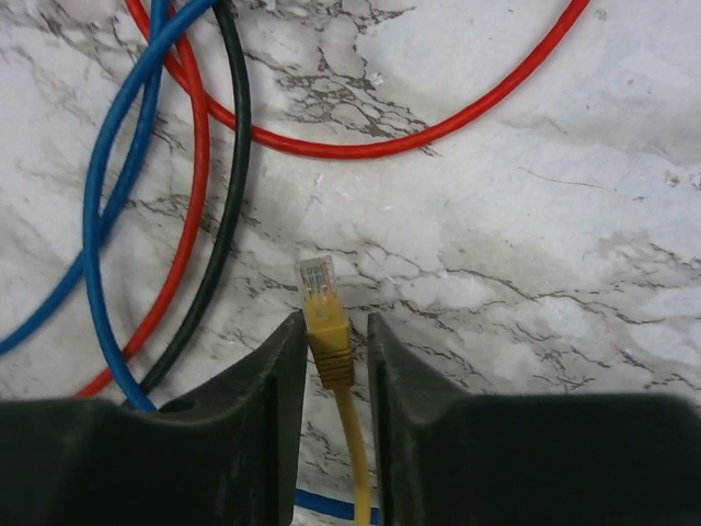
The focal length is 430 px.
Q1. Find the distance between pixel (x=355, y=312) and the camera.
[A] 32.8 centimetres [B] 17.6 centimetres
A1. B

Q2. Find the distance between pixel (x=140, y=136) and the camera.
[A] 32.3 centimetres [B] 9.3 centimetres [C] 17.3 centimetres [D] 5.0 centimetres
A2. C

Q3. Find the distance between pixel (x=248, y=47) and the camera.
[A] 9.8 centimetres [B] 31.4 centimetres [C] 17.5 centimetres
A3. C

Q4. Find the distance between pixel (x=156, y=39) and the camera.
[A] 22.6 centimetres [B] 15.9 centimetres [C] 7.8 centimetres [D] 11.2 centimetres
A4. B

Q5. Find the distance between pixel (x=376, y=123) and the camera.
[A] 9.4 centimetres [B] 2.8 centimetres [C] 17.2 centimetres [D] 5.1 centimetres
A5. C

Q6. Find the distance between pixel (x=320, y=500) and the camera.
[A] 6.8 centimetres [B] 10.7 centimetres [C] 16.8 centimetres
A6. C

